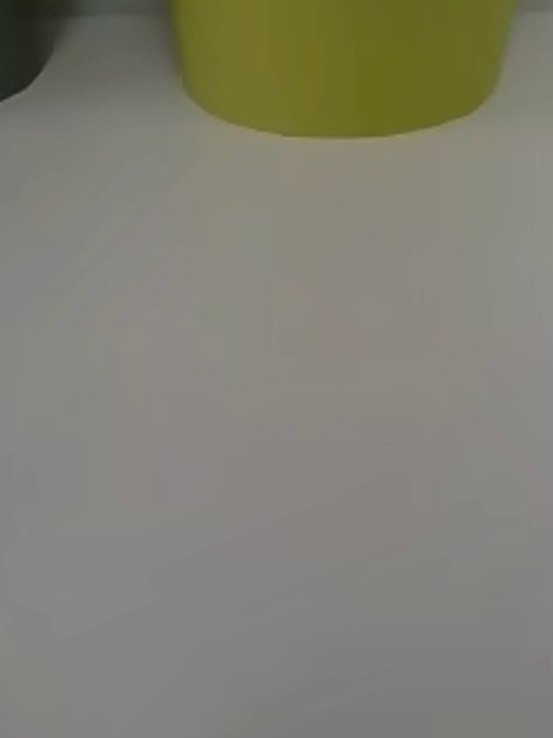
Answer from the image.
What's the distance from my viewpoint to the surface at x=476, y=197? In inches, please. Maybe 16.8 in.
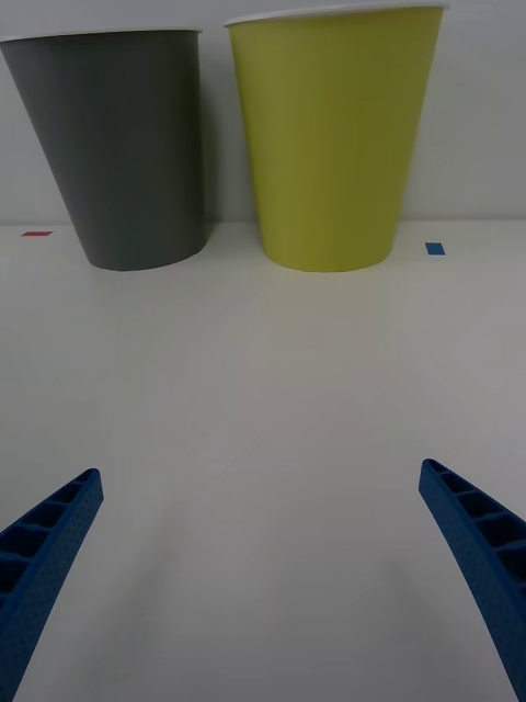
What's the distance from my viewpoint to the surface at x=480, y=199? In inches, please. Maybe 22.6 in.
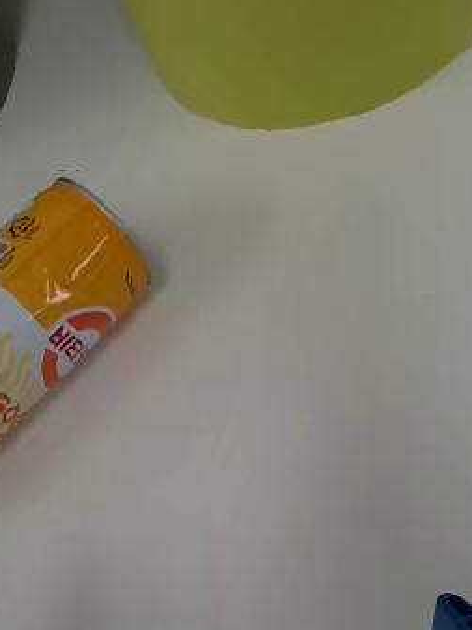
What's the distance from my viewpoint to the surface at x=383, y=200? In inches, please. Maybe 11.6 in.
